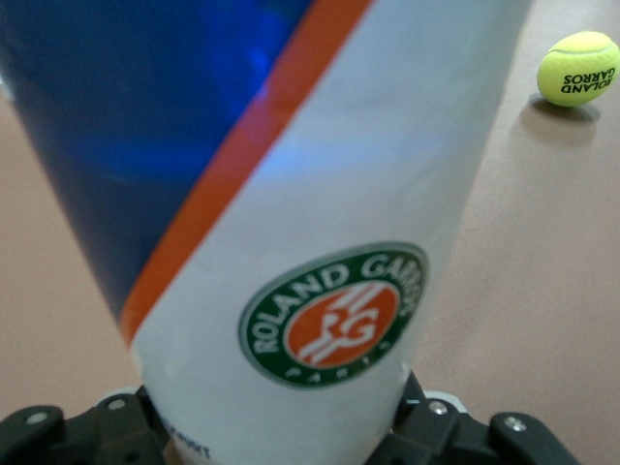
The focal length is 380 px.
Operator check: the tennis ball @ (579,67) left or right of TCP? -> right
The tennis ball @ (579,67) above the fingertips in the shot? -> yes
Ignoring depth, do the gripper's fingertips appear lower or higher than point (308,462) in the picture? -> higher
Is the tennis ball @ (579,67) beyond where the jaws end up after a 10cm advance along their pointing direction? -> yes
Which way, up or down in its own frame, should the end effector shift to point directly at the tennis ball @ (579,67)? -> up
